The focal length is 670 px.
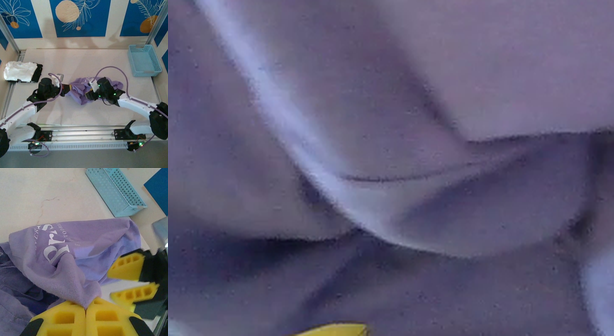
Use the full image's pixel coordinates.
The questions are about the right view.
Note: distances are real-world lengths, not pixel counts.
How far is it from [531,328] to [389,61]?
105mm

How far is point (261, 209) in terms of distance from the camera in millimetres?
139

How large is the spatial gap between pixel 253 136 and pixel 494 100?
0.048m

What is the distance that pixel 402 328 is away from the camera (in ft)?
0.616

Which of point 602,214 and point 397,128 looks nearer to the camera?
point 397,128

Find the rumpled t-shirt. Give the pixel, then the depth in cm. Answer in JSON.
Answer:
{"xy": [465, 19], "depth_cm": 11.2}

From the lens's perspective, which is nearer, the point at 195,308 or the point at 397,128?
the point at 397,128

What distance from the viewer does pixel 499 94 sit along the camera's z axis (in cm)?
11.6

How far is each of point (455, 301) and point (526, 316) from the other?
0.068ft

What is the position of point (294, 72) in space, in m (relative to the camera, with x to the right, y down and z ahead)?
(-0.015, -0.016, 0.111)

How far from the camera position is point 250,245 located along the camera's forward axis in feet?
0.496

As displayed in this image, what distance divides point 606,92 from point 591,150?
0.175 ft

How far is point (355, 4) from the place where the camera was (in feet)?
0.366

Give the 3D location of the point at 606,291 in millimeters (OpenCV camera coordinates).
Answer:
(58, 33, 175)

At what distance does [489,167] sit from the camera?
5.09 inches

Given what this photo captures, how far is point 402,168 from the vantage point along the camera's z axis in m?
0.119

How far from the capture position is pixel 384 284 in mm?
185
